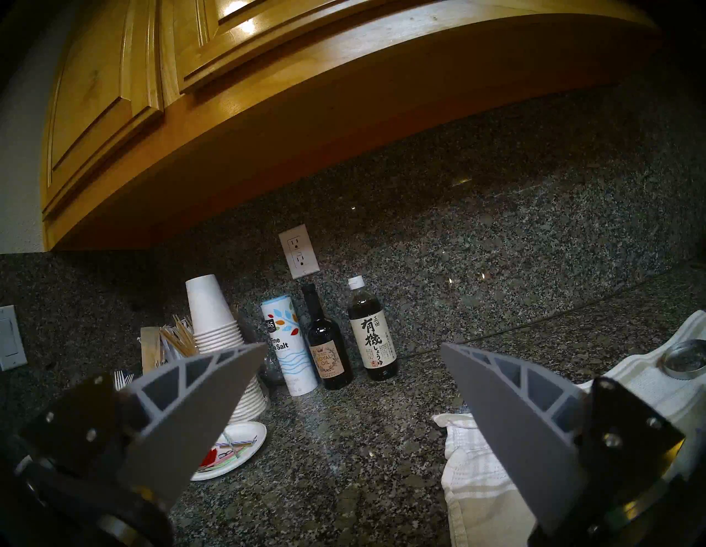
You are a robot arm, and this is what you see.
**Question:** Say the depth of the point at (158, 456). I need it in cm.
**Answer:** 5.5

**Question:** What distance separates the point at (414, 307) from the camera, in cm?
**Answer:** 57.2

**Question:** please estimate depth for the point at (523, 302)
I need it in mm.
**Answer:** 529

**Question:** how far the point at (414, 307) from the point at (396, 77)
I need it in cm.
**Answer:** 42.1

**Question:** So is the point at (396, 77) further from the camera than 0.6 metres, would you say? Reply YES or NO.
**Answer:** NO.

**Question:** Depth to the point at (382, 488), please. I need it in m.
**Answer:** 0.248

